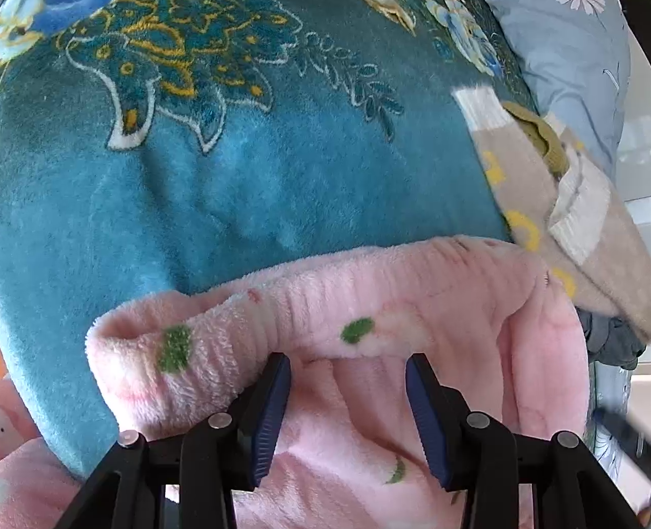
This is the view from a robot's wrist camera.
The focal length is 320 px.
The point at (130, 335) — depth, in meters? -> That's 0.087 m.
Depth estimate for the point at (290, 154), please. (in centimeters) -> The camera is 14.5 cm from the point at (290, 154).
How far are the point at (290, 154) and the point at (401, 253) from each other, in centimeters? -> Approximately 7.1 cm.
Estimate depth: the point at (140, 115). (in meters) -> 0.106 m from the camera.
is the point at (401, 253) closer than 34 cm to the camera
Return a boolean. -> True
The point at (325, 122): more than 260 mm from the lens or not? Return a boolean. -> False
